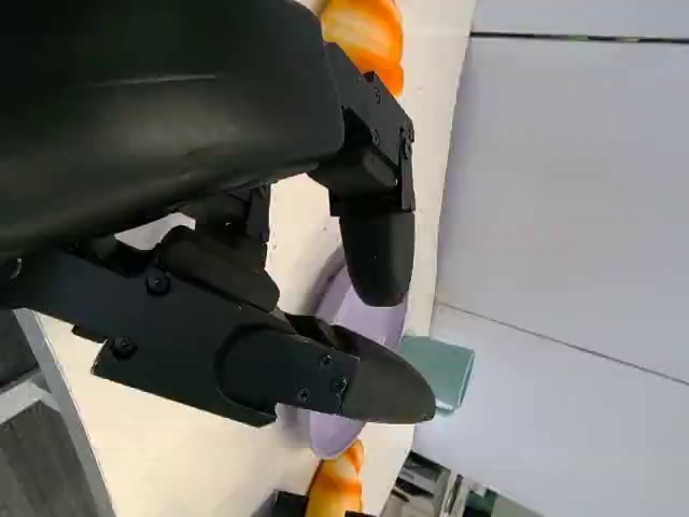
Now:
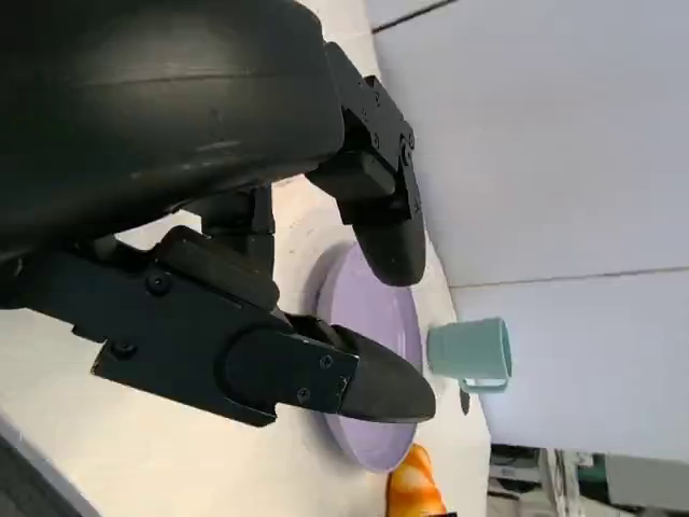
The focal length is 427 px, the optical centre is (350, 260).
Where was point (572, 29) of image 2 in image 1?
[658, 117]
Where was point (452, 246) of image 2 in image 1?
[455, 266]
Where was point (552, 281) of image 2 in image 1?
[531, 335]
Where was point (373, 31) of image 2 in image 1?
[472, 34]
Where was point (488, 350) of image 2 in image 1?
[451, 377]
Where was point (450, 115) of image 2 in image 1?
[508, 147]
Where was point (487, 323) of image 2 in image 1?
[460, 352]
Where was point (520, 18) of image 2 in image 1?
[616, 85]
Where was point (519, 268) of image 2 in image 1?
[506, 311]
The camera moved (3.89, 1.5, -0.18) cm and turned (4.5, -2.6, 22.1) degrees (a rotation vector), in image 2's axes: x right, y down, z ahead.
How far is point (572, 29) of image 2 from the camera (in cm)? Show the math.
Match in image 1: (658, 117)
Lens distortion: small
Corrected for the turn = (658, 117) rotated by (-4.5, 2.6, -22.1) degrees = (606, 41)
Parallax in x = 606 - 572 = 34 px
Pixels from centre = 606 - 350 = 256 px
Depth = (focal length * move right - pixels from centre * move ahead) / parallax = (427 * 3.89 - 256 * (-0.18)) / 34 = (1661.03 - (-46.08)) / 34 = 1707.11 / 34 = 50.2 cm
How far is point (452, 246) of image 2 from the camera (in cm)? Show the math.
Match in image 1: (455, 266)
Lens distortion: small
Corrected for the turn = (455, 266) rotated by (-4.5, 2.6, -22.1) degrees = (476, 255)
Parallax in x = 476 - 452 = 24 px
Pixels from centre = 476 - 350 = 126 px
Depth = (focal length * move right - pixels from centre * move ahead) / parallax = (427 * 3.89 - 126 * (-0.18)) / 24 = (1661.03 - (-22.68)) / 24 = 1683.71 / 24 = 70.2 cm
